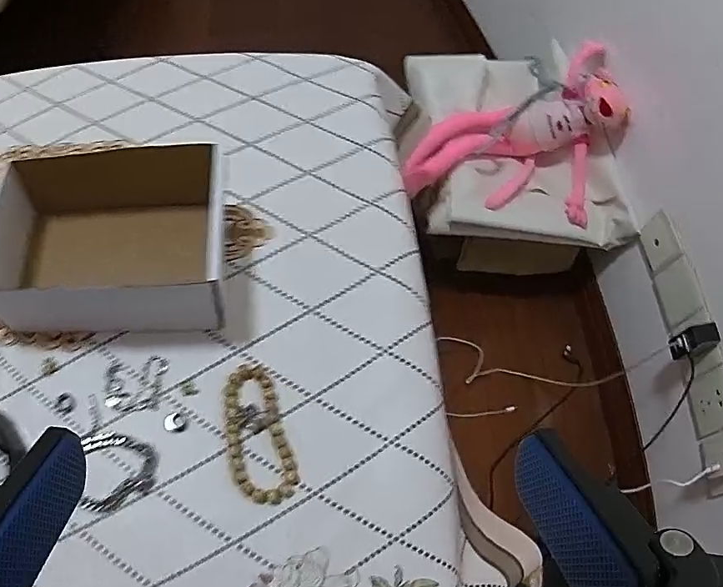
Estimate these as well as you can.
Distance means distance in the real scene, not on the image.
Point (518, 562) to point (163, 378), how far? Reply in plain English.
The vector from point (518, 562) to point (163, 378) has a length of 306 millimeters.

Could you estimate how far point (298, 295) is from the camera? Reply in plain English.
Measured from the camera, point (298, 295) is 387 millimeters away.

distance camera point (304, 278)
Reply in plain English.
The scene depth at point (304, 278) is 394 millimeters.

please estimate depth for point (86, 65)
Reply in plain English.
The picture puts point (86, 65) at a depth of 478 millimeters.

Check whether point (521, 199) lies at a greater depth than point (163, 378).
Yes.

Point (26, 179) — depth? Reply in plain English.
Point (26, 179) lies at roughly 343 millimeters from the camera.

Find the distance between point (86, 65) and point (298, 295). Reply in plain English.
Point (86, 65) and point (298, 295) are 378 millimeters apart.

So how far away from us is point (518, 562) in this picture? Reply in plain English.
In this image, the depth of point (518, 562) is roughly 353 millimeters.

